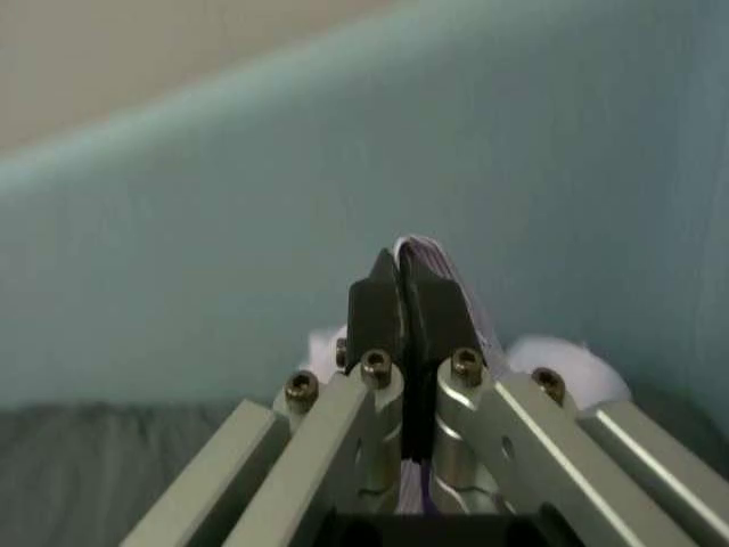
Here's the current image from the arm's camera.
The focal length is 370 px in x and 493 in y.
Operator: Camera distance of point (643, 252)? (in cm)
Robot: 43.7 cm
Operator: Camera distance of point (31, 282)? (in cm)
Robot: 64.3 cm
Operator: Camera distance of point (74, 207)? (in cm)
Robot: 56.0 cm
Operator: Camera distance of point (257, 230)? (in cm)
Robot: 51.9 cm
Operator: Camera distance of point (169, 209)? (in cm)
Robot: 52.9 cm
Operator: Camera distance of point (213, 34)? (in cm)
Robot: 55.1 cm
